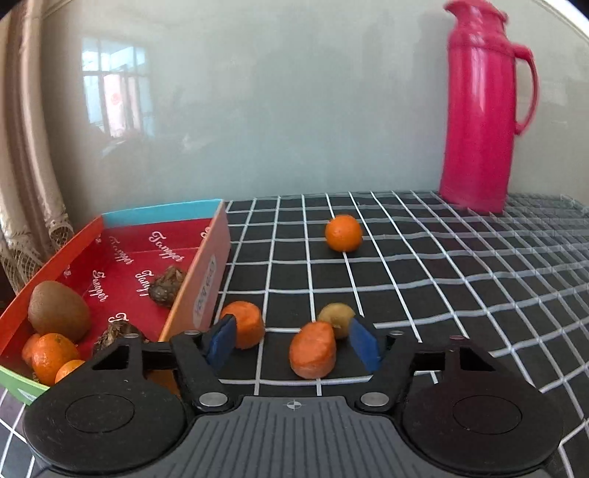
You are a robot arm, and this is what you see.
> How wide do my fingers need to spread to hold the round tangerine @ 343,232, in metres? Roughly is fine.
0.04 m.
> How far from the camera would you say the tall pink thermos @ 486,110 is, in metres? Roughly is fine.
0.30 m.
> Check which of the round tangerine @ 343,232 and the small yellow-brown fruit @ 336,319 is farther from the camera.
The round tangerine.
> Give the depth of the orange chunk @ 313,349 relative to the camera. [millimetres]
157 mm.
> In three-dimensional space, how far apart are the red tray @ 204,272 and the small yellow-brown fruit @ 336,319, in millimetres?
100 mm.
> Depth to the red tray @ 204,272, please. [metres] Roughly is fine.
0.20 m.
